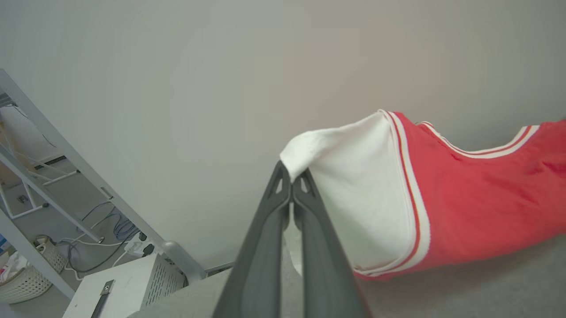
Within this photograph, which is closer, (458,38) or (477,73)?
(458,38)

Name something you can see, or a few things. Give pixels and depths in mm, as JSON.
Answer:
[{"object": "white cabinet", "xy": [128, 287], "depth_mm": 551}]

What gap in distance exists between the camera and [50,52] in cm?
29.2

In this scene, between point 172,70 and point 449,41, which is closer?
point 172,70

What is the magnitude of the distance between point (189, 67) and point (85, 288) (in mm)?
717

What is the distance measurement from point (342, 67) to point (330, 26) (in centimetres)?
6.9

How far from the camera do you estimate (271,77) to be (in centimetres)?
36.0

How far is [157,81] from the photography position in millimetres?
337

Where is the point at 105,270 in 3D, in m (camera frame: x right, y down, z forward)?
(-0.535, 0.359, 0.623)

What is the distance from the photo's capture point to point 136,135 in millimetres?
381

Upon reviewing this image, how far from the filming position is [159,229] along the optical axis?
0.512m

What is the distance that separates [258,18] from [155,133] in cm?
26.3

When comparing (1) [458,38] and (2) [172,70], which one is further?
(1) [458,38]

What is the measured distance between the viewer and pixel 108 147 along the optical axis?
38.5 centimetres

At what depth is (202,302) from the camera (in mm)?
293

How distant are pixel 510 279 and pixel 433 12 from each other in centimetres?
38.3

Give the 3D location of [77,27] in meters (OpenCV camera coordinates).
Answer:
(-0.285, -0.175, 0.282)

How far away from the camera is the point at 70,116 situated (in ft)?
1.134
